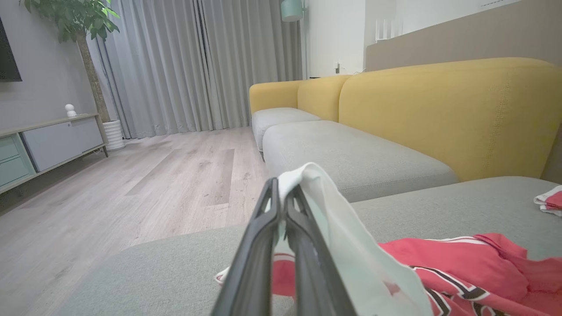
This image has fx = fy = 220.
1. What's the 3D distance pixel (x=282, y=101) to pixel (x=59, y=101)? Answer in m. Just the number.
2.46
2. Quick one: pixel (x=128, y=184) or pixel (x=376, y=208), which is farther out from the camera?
pixel (x=128, y=184)
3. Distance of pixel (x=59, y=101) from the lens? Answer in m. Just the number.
2.16
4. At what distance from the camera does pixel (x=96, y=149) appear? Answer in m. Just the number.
2.25
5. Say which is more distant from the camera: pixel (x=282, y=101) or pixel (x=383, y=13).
pixel (x=282, y=101)
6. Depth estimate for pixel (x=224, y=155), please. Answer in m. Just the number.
2.14
